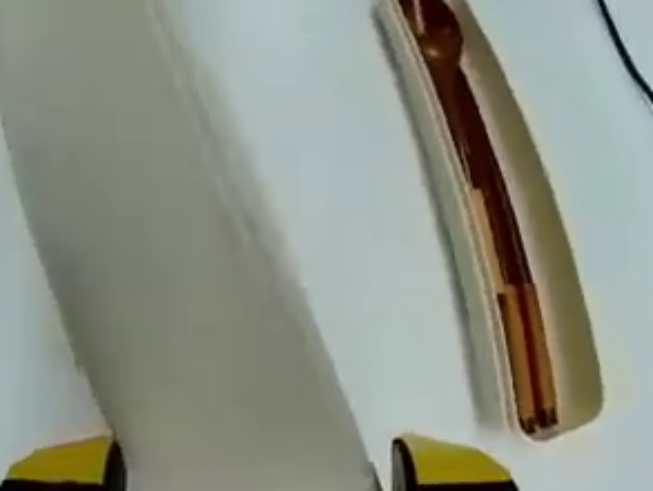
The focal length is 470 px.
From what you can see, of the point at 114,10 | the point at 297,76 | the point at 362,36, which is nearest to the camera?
the point at 114,10

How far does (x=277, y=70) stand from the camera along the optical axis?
21.1 centimetres

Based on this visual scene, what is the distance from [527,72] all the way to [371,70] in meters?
0.11

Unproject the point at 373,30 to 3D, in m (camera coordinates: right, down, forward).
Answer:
(0.029, -0.117, 0.240)

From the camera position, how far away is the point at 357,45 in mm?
231

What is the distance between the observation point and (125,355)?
96mm

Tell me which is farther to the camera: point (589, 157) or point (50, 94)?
point (589, 157)

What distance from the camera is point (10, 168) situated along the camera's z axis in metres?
0.16

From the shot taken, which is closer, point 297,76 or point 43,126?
point 43,126

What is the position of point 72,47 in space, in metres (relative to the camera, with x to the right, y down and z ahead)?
(-0.055, -0.044, 0.086)

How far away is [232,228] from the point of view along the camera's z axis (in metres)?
0.10

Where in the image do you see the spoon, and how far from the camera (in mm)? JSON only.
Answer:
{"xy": [431, 27], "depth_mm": 230}

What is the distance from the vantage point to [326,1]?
0.792 ft

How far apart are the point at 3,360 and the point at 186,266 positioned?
0.10 m

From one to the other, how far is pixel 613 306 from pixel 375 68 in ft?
0.57

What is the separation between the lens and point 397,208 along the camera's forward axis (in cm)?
19.7

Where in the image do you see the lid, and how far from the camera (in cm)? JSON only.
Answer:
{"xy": [154, 293], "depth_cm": 9.5}

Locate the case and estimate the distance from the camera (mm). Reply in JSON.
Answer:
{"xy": [491, 215], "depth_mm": 198}

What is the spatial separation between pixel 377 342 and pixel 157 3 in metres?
0.13

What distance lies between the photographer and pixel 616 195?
0.801 feet
